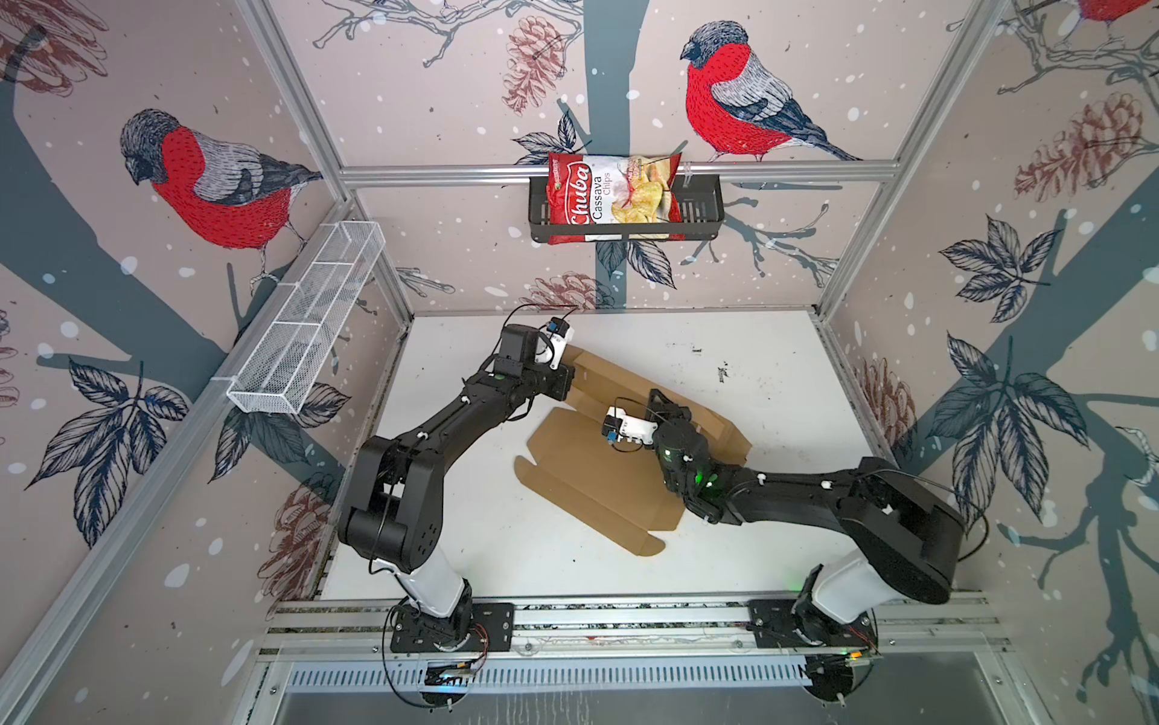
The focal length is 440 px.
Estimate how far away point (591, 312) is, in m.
1.271
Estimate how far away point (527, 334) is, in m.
0.727
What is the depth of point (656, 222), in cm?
89.4
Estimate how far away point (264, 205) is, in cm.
76.5
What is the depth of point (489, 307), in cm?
126.1
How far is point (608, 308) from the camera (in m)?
1.271
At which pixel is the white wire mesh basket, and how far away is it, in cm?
(282, 373), 71.0 cm
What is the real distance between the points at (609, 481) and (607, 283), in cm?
54.4
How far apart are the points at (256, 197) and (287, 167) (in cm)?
10.4
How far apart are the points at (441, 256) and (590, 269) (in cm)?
38.6
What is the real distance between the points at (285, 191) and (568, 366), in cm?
62.0
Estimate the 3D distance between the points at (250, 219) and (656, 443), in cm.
78.2
